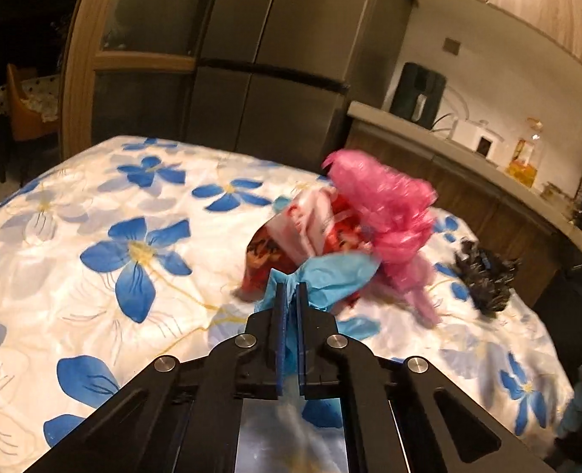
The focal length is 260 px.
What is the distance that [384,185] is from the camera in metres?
0.189

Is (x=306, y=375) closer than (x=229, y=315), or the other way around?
(x=306, y=375)

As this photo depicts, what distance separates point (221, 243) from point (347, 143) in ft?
2.655

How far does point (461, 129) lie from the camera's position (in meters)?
0.867

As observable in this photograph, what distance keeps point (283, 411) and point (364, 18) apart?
93.8 centimetres

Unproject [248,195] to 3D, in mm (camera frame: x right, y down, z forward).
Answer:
(-52, -50, 311)

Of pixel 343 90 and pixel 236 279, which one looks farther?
pixel 343 90

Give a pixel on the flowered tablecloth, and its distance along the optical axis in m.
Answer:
(116,229), 0.184 m

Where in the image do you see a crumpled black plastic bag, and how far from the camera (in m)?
(486, 280), 0.233 m

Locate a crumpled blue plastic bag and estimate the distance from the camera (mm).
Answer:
(329,276), 133 mm

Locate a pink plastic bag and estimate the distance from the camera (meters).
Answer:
(384,207), 0.188 meters

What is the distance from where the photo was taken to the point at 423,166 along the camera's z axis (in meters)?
0.789

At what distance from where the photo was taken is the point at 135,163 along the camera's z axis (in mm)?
300

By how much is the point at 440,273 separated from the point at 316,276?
0.226 metres

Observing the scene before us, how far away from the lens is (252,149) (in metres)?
0.947

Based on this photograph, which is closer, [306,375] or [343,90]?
[306,375]

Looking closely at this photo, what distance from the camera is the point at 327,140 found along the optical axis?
81.5 cm

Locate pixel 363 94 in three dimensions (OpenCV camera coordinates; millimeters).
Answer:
(285, -559, 886)

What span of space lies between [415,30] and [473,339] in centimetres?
152.4

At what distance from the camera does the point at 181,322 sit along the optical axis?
0.465ft

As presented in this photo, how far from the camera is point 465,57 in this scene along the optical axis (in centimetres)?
88.5
